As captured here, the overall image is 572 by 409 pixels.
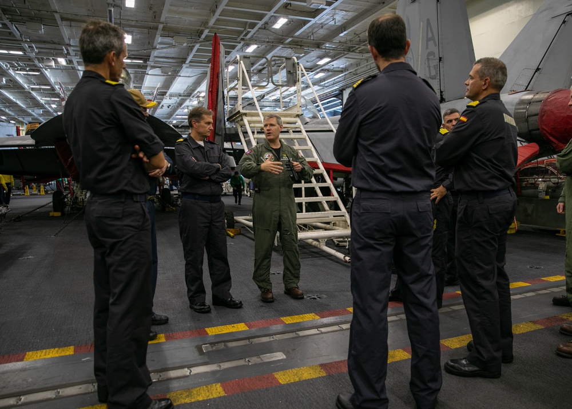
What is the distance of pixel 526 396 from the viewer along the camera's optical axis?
2131 mm

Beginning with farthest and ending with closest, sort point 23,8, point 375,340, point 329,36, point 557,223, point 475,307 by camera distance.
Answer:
point 329,36
point 23,8
point 557,223
point 475,307
point 375,340

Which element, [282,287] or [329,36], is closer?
[282,287]

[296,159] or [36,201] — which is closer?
[296,159]

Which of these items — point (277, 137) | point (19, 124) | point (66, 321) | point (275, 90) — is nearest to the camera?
point (66, 321)

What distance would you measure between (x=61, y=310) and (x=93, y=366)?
1.42 m

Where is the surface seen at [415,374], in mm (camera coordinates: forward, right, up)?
(1942, 670, -877)

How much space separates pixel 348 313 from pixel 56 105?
1201 inches

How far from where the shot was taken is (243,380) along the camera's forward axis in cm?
231

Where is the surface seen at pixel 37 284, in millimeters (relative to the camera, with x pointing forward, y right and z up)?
(4395, -2908, -934)

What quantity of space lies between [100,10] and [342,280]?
43.7ft

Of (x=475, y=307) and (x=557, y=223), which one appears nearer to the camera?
(x=475, y=307)

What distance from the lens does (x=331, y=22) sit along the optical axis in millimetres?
15148

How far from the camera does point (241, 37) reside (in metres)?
15.6

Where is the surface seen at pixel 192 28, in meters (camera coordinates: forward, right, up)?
(15.05, -3.75, 7.05)

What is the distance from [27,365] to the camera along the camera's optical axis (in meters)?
2.49

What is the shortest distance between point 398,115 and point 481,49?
14323mm

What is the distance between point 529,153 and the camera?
5.45 meters

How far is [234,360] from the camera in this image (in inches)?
101

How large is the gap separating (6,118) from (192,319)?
37.9m

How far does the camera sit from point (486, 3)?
43.7 feet

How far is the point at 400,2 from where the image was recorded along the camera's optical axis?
713cm

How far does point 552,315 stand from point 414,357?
2.21 meters
